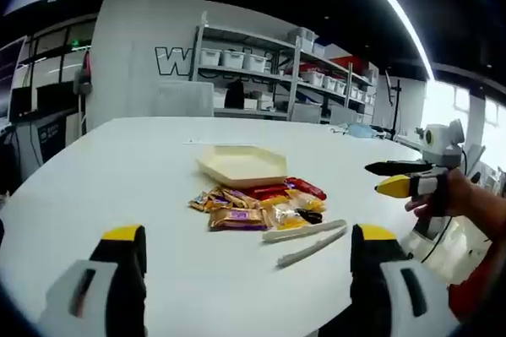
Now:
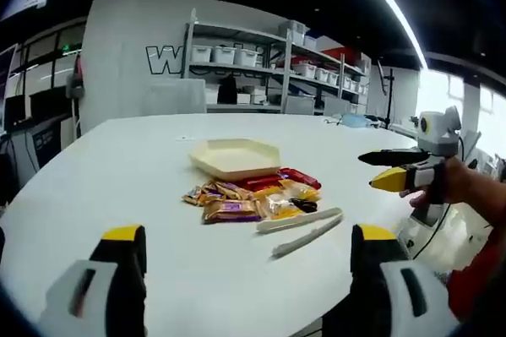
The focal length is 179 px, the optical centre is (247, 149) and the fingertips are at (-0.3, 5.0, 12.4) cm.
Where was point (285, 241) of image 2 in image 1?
[290, 252]
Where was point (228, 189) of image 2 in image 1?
[235, 197]
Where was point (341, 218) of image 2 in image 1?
[345, 230]
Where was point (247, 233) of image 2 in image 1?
[252, 242]
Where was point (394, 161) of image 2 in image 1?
[399, 171]
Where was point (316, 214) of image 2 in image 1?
[321, 225]
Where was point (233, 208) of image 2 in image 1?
[240, 216]
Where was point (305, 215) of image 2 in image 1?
[310, 226]
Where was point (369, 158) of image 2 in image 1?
[375, 168]
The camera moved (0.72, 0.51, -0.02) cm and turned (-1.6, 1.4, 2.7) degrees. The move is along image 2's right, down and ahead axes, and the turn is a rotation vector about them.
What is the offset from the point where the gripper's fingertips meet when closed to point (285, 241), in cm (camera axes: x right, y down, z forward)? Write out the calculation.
Match in image 1: (290, 252)
Lens distortion: too large to triangulate
Depth ≈ 20.2 cm
Right of the camera ≈ 4.8 cm
Down from the camera ≈ 11.7 cm
Offset = (right, down, depth) − fingertips = (4.8, 11.7, 20.2) − (-0.3, 5.0, 12.4) = (5.1, 6.7, 7.8) cm
Between the fingers? no
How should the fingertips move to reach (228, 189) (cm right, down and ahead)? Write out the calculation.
Match in image 1: (235, 197)
Lens distortion: small
Without the rotation = (235, 197) rotated by (1.6, -1.4, -2.7) degrees = (233, 192)
Disparity in x = 233 − 228 = 5 px, too small to triangulate
Depth ≈ 28.8 cm
Right of the camera = (x − centre x) × depth / focal length = (228 − 247) × 28.8 / 179 = -3.1 cm
Down from the camera = (y − centre y) × depth / focal length = (189 − 149) × 28.8 / 179 = 6.4 cm
Offset = (right, down, depth) − fingertips = (-3.1, 6.4, 28.8) − (-0.3, 5.0, 12.4) = (-2.8, 1.4, 16.4) cm
Between the fingers? no
